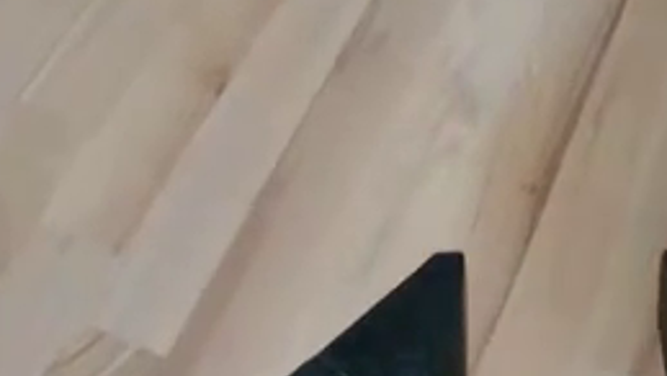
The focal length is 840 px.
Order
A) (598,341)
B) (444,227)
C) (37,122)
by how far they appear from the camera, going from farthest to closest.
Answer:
(37,122) → (444,227) → (598,341)

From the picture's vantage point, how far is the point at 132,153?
1.519ft

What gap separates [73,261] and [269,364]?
11.1 centimetres

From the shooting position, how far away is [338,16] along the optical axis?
0.488m

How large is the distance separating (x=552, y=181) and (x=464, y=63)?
8.6 centimetres

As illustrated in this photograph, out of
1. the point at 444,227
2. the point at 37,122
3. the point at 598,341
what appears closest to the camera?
the point at 598,341

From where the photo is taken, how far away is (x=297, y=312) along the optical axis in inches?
16.75

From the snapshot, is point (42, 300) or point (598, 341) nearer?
point (598, 341)

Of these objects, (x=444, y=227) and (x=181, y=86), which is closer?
(x=444, y=227)

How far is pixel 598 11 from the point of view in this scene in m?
0.479

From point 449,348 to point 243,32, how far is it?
423 mm

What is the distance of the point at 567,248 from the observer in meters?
0.427

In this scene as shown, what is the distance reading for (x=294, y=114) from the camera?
46.6 centimetres

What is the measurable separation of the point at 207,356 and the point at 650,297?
222 millimetres

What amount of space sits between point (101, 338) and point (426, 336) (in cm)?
37.2

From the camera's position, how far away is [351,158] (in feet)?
1.489

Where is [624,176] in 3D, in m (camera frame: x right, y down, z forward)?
(0.160, -0.006, 0.439)

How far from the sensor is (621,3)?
18.88 inches

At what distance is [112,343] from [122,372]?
0.015 m

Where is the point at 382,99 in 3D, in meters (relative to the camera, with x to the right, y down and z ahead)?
(0.029, -0.050, 0.466)

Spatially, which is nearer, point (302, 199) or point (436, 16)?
point (302, 199)

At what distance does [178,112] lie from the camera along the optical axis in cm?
47.0

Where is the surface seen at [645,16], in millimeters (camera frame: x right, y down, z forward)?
(188, -104, 476)
